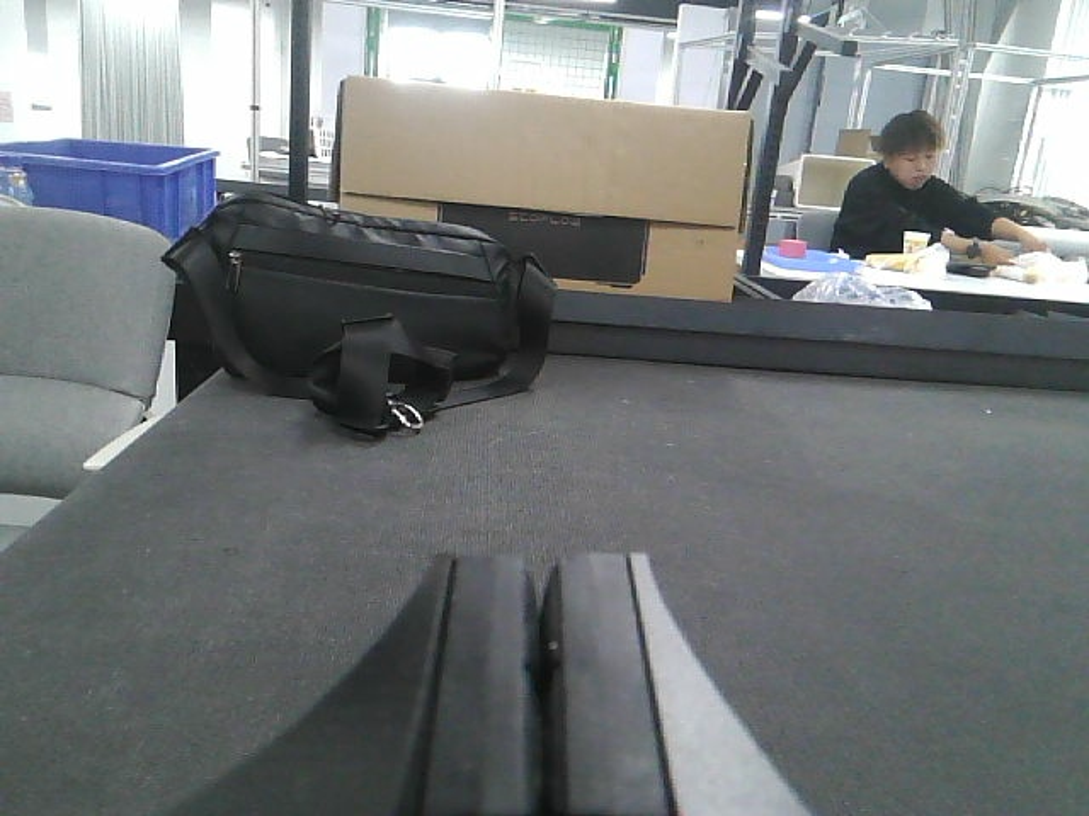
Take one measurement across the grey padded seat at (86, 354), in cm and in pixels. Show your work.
Actual span ≈ 33.4 cm
Endpoints: (86, 213), (86, 461)
Span in pixels = 461 − 213 = 248 px
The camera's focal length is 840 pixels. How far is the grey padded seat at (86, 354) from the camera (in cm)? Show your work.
Distance = focal length × actual span / span in pixels = 840 × 33.4 / 248 = 113.1 cm
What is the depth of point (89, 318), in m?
1.104
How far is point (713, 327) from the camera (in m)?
0.945
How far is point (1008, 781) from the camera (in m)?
0.342
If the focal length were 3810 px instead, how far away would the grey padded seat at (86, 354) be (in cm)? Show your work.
Distance = focal length × actual span / span in pixels = 3810 × 33.4 / 248 = 513.1 cm
